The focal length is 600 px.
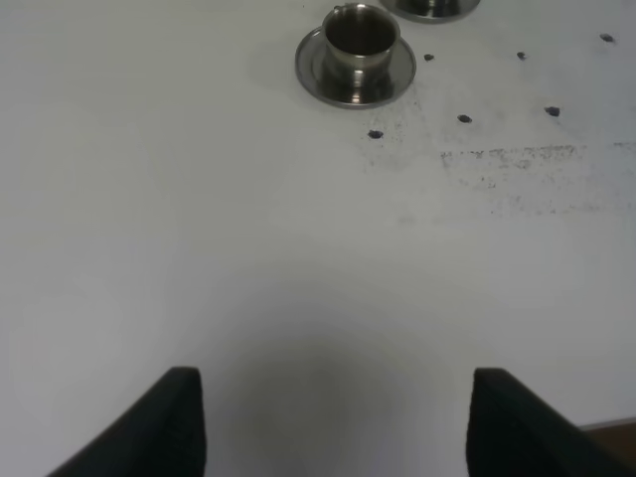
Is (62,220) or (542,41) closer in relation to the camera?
(62,220)

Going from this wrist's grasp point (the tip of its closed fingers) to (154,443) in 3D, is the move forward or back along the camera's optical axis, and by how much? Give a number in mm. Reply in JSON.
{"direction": "back", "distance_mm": 33}

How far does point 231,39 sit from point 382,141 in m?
0.16

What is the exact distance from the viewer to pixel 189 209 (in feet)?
1.32

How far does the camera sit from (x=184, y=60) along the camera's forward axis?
47.6 centimetres

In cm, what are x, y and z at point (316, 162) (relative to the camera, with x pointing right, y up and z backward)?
(-0.5, 5.7, -43.0)

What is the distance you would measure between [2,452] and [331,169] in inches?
10.27

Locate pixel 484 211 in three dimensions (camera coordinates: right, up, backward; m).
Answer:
(0.111, 0.021, -0.415)

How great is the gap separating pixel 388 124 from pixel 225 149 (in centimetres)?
12.2

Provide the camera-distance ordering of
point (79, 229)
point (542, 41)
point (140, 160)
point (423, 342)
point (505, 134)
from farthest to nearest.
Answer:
1. point (542, 41)
2. point (505, 134)
3. point (140, 160)
4. point (79, 229)
5. point (423, 342)

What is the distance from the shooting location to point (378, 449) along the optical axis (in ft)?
1.07

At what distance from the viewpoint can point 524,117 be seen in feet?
1.52

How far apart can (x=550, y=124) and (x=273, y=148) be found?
0.21 metres

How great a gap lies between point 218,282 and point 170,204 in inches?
2.71

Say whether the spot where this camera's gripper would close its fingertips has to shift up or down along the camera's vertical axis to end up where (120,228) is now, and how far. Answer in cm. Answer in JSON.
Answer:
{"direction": "up", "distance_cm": 3.9}

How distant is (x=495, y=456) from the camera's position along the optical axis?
0.350ft

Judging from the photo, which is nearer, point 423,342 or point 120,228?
point 423,342

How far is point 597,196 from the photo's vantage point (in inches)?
16.83

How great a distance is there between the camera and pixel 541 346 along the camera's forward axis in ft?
1.20

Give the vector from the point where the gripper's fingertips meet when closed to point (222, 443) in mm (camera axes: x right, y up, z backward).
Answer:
(-58, -77, -200)

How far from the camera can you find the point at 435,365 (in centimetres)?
35.4

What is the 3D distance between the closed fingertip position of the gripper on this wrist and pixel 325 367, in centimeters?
23.0

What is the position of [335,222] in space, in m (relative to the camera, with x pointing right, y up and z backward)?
(0.008, 0.014, -0.403)

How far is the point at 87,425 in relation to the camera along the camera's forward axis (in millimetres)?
325

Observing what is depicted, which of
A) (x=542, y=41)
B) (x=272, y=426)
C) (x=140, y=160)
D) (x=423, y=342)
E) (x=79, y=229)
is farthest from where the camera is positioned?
(x=542, y=41)

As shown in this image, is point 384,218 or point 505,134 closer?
point 384,218

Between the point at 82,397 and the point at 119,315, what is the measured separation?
5.1cm
